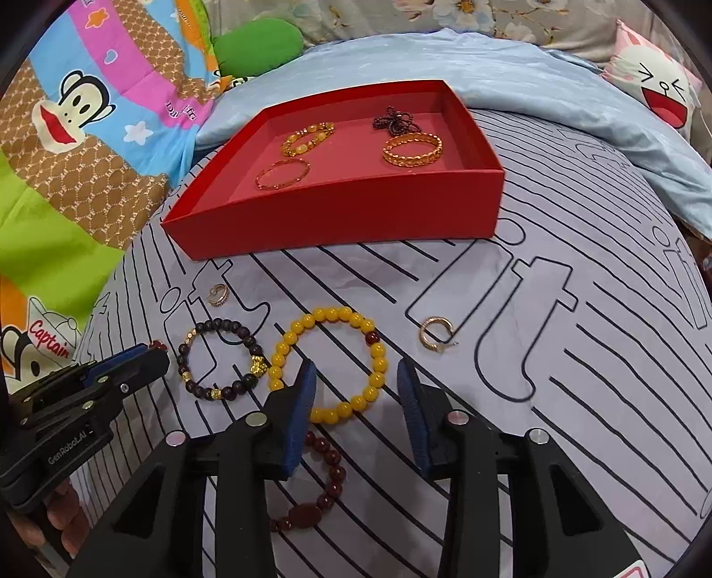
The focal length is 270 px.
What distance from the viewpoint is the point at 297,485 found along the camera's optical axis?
0.356 feet

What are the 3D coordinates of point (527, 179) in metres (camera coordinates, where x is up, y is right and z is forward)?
(0.100, 0.143, 0.183)

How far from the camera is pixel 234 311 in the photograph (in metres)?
0.17

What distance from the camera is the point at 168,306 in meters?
0.19

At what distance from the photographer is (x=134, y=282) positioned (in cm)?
22.5

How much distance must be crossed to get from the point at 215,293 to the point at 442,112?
0.32 m

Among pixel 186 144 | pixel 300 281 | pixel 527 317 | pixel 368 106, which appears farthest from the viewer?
pixel 186 144

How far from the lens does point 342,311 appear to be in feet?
0.49

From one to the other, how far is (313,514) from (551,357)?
0.14m

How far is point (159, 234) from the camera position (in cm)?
26.0

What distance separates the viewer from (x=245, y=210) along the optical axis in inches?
6.18

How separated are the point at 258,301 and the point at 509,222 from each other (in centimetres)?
17.7

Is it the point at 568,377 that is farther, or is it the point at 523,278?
the point at 523,278

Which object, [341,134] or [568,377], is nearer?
[568,377]

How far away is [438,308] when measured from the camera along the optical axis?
0.468 ft

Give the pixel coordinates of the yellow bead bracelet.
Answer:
(329,365)

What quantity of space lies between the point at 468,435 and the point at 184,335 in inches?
7.49

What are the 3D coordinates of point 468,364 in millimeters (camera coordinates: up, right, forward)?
(-32, 54, 123)
